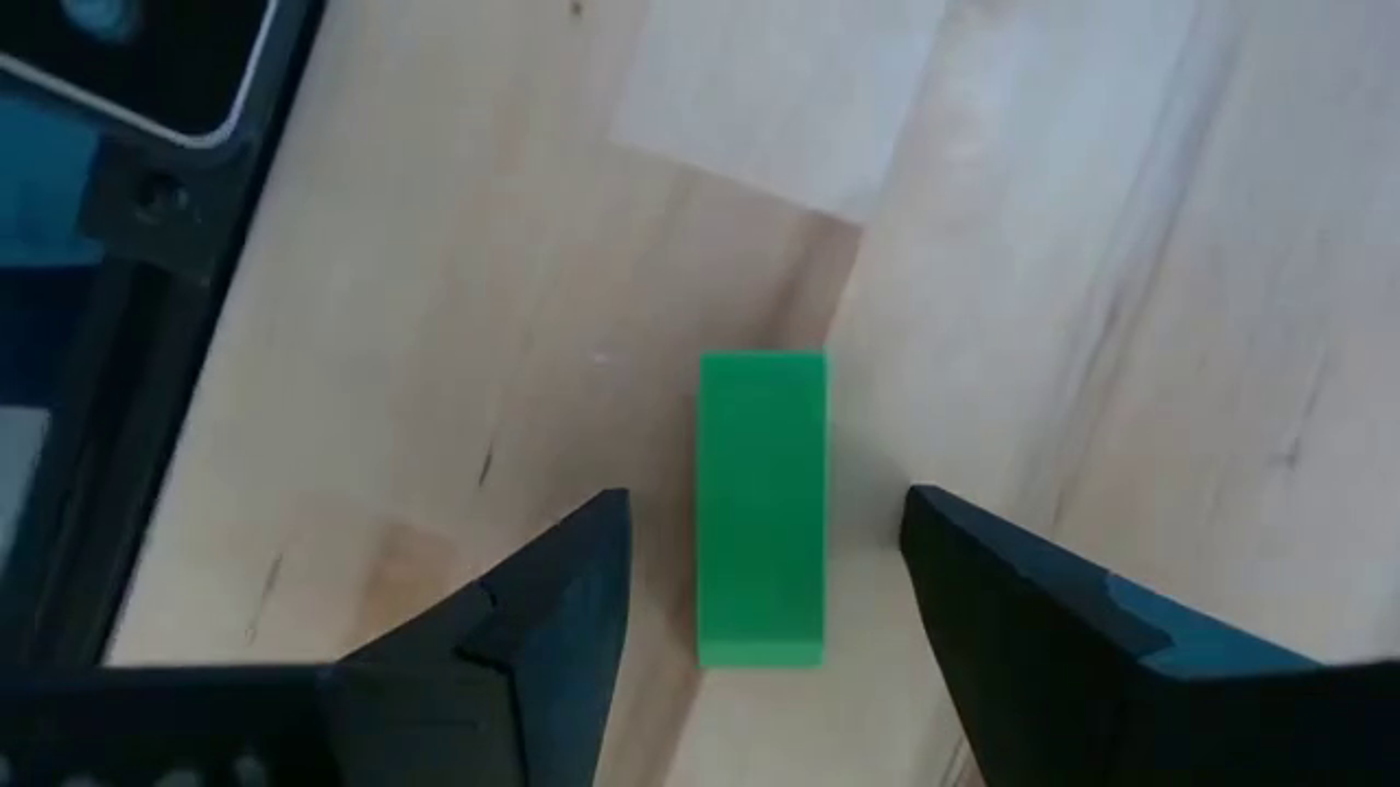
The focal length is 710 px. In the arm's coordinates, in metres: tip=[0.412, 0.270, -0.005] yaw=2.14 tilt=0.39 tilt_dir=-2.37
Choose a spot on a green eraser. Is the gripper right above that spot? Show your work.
Green eraser: pixel (764, 508)
Where the gripper would land: (780, 517)
Error right in the image: about -0.002 m
Error up in the image: about 0.002 m
Image right, in the arm's axes = (cos(yaw), sin(yaw)) = (cos(2.14), sin(2.14)) = (-0.539, 0.842)
Image up, in the arm's axes = (-sin(yaw), cos(yaw)) = (-0.842, -0.539)
Move = error right * image right + error up * image up = -0.002 * (-0.539, 0.842) + 0.002 * (-0.842, -0.539) = (-0.001, -0.003) m
Goal = tip + move = (0.412, 0.270) + (-0.001, -0.003) = (0.411, 0.267) m
Length of the move = sqrt((-0.001)^2 + (-0.003)^2) = 0.003 m
Lined up (within 0.02 m)? 0.003 < 0.02, so yes
